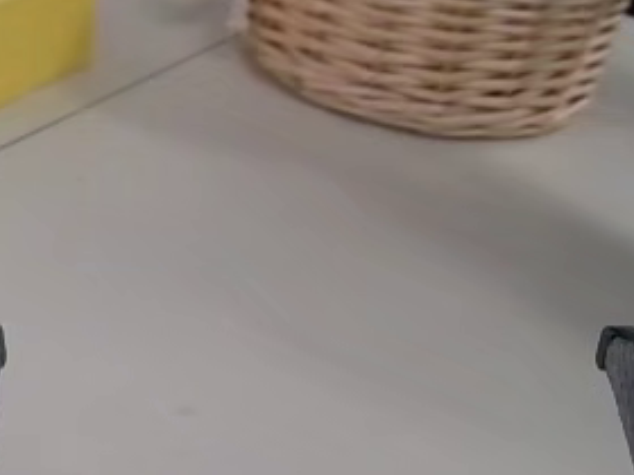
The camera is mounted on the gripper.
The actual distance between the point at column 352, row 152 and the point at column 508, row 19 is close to 9.1 cm.
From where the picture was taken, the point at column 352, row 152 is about 42.9 cm away.
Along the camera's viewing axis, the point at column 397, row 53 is 42.7 cm out.
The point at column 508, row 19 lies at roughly 41.9 cm from the camera.
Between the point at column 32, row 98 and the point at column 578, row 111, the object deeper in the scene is the point at column 578, row 111.
